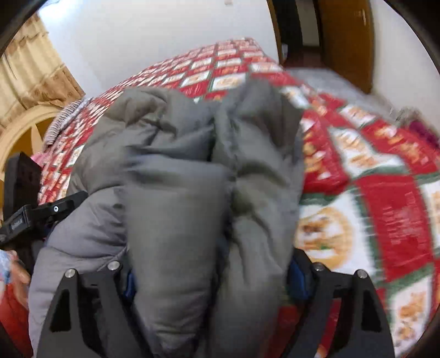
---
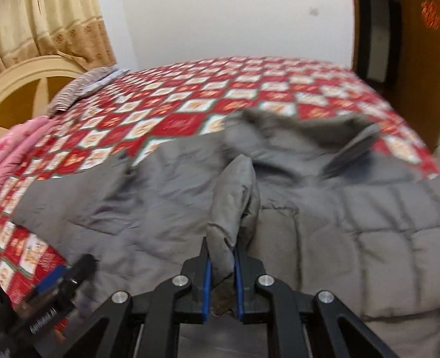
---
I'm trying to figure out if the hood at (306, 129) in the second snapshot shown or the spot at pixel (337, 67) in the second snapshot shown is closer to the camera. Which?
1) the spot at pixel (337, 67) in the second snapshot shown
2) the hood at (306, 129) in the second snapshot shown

2

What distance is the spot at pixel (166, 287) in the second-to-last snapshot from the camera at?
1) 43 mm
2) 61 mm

2

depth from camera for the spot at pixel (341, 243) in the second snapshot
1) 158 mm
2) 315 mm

1

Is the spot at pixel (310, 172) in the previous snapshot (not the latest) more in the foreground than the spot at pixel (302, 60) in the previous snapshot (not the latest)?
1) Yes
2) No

1

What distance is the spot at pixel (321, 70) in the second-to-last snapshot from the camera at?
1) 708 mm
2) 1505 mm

2

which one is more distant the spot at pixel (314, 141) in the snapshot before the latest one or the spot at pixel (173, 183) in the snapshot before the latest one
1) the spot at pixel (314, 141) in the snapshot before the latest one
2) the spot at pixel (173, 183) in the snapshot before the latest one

1

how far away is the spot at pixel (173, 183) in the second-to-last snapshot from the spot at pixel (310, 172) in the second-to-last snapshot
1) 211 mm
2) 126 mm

2

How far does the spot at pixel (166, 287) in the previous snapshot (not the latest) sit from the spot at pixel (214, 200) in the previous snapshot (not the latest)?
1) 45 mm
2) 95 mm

1

